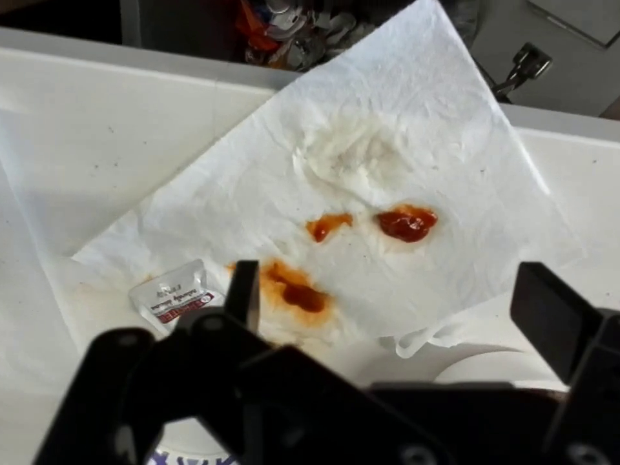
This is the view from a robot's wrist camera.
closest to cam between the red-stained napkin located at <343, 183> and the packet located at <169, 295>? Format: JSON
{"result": "red-stained napkin"}
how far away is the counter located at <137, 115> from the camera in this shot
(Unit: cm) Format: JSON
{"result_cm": 27.1}
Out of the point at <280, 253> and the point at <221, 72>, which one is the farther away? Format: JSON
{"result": "point at <280, 253>"}
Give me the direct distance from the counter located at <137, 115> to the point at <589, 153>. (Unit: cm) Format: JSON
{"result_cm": 25.5}
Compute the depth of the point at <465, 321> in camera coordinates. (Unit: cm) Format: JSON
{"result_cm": 34.2}
